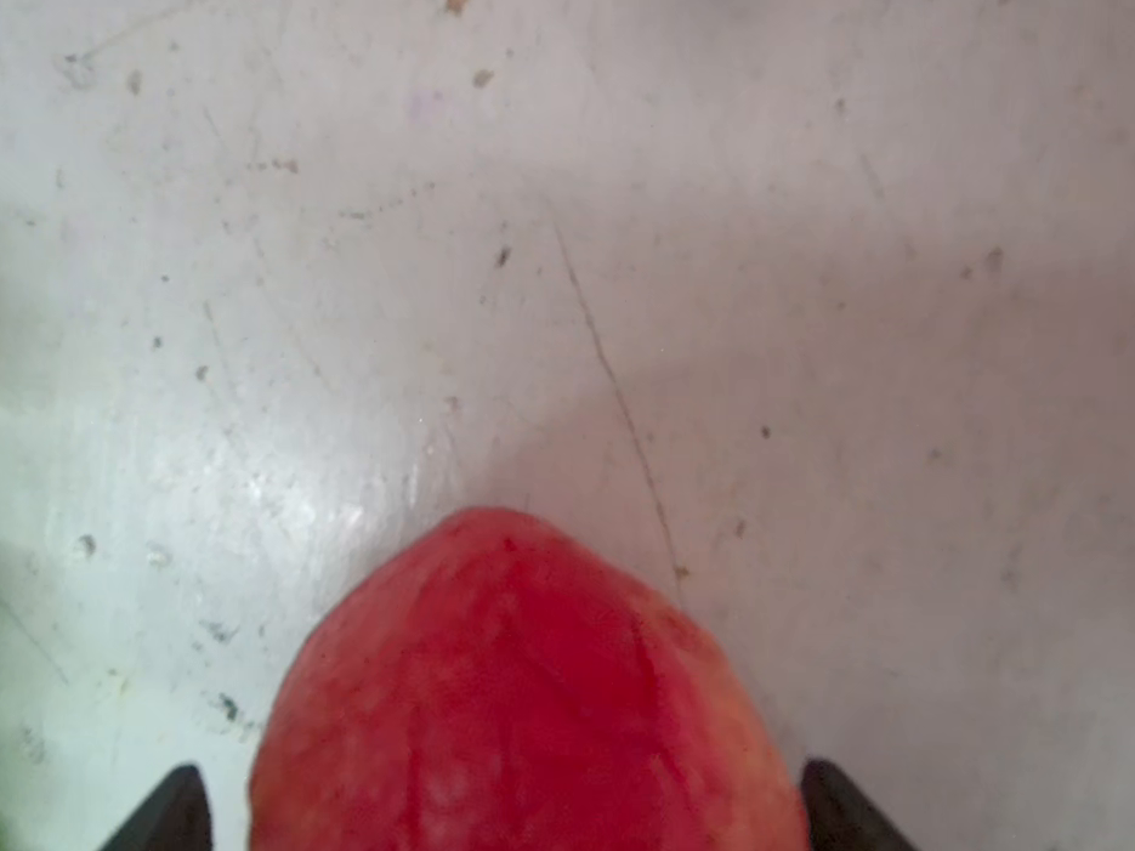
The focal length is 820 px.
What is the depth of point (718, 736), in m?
0.082
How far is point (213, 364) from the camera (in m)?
0.115
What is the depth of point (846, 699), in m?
0.106
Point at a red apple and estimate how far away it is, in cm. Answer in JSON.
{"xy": [529, 835], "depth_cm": 7.2}
